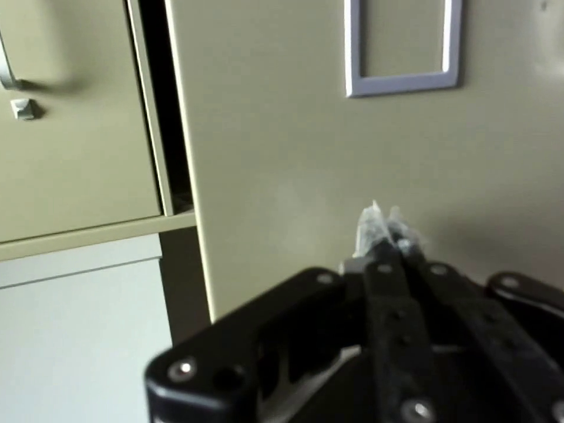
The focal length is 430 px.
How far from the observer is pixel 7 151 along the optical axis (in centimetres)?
50.6

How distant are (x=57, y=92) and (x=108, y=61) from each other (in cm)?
6.7

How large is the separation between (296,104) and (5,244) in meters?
0.484

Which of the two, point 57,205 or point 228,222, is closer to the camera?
point 228,222

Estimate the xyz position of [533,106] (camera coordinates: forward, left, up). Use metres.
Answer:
(0.242, -0.144, 0.060)

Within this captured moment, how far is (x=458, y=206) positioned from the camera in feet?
0.830

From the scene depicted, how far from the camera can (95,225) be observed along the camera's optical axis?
22.47 inches

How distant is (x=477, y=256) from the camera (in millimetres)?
267

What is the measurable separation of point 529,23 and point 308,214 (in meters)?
0.156

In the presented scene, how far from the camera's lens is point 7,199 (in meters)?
0.523

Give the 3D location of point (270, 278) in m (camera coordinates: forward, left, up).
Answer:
(0.245, 0.006, -0.038)

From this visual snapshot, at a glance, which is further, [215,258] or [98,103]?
[98,103]

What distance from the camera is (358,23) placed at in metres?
0.208

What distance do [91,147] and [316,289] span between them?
0.495 m

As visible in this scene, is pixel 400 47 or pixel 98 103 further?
pixel 98 103

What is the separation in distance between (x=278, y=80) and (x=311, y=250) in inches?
3.69

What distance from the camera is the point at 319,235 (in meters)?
0.242

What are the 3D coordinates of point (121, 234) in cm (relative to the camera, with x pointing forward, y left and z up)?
(58.8, 21.5, -3.0)

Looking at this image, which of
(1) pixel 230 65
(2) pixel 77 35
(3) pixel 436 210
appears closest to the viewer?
(1) pixel 230 65

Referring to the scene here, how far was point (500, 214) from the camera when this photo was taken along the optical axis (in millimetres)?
261

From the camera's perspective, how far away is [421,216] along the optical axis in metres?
0.250

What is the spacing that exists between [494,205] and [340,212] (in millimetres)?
99

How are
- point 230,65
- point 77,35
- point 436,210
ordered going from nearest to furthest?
point 230,65 → point 436,210 → point 77,35
